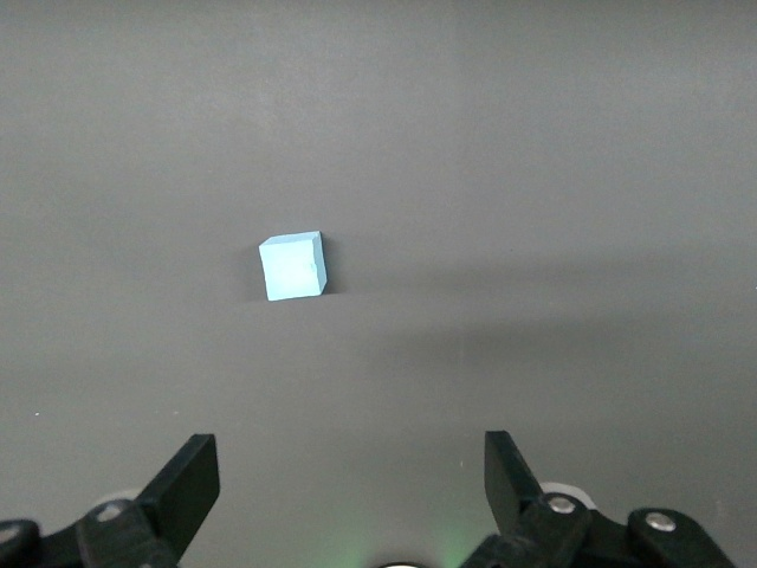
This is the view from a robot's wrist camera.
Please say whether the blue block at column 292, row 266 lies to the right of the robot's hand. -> No
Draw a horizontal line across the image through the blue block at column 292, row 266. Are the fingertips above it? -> No
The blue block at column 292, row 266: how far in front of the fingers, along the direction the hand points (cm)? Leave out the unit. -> 33.2
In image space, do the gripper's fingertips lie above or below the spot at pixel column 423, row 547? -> Above
